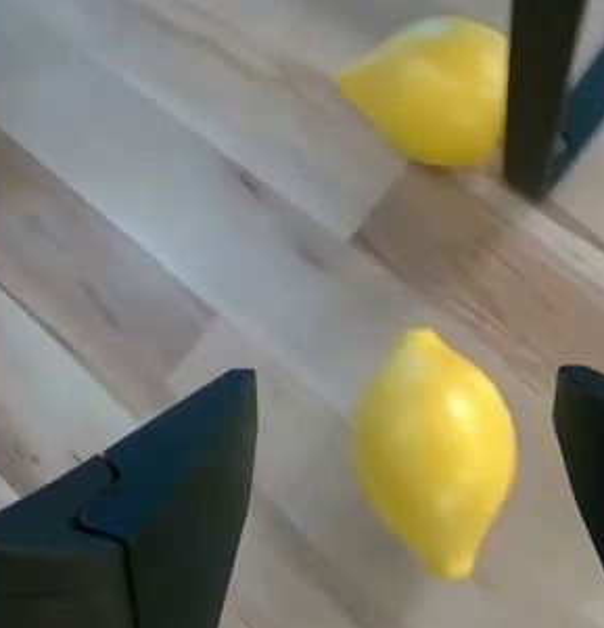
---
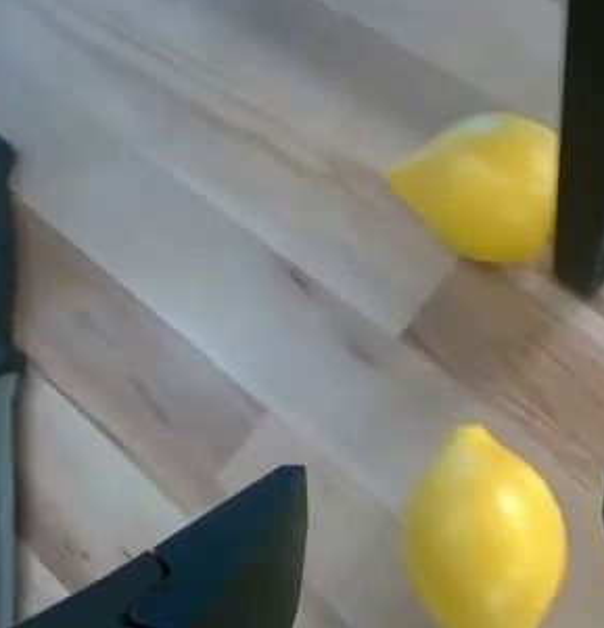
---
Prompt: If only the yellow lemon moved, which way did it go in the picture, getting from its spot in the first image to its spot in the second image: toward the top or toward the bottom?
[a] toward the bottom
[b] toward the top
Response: a

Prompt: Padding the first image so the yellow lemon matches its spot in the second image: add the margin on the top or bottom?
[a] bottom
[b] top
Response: b

